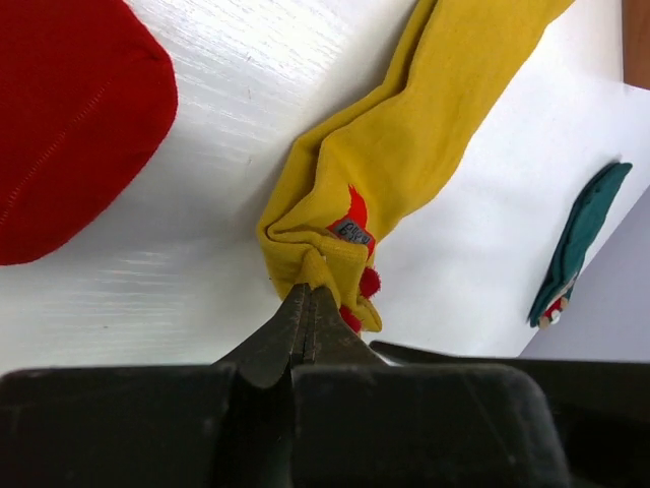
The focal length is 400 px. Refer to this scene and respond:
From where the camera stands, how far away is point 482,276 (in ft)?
1.203

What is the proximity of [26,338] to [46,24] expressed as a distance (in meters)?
0.099

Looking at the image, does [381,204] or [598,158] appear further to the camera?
[598,158]

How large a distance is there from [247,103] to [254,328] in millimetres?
113

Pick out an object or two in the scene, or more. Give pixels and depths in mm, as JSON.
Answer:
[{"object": "yellow sock", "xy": [406, 153], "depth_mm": 170}]

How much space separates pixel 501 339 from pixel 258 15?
0.539m

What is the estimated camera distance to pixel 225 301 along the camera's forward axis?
180mm

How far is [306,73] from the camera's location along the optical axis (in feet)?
0.465

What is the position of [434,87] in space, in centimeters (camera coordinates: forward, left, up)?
(16.3, -4.4, 6.7)

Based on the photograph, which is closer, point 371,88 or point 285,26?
point 285,26

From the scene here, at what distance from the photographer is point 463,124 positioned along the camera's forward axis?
0.186m

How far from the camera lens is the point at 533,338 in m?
0.718

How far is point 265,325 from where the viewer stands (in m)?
0.102

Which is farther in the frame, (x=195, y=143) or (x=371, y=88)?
(x=371, y=88)

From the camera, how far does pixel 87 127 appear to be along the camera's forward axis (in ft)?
0.329

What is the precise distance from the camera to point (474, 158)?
9.58 inches

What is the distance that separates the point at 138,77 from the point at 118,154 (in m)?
0.021

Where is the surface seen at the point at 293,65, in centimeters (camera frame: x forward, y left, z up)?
(13.7, 1.2, 6.4)
